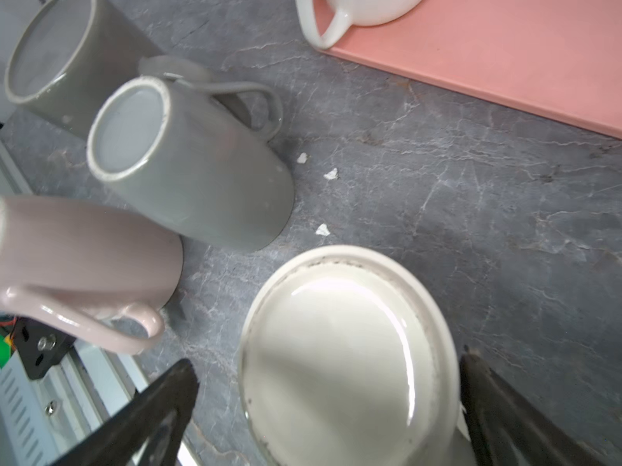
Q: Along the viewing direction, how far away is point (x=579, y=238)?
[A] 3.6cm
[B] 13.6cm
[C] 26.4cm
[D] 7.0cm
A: B
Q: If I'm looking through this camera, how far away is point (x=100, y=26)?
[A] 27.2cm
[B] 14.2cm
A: B
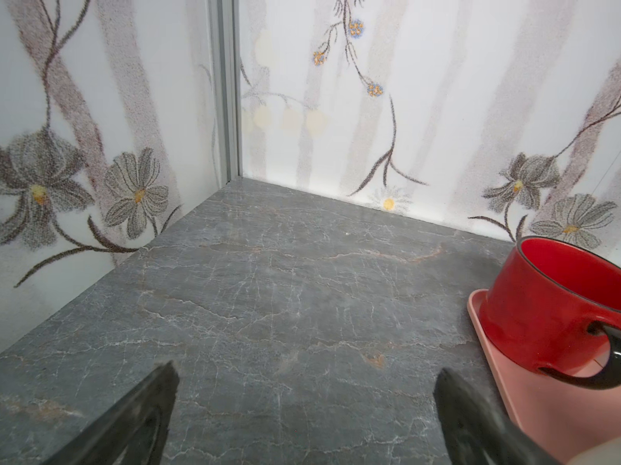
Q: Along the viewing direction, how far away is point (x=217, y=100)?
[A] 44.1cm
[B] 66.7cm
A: A
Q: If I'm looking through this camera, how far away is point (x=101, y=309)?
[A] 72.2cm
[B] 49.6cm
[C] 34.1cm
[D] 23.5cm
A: D
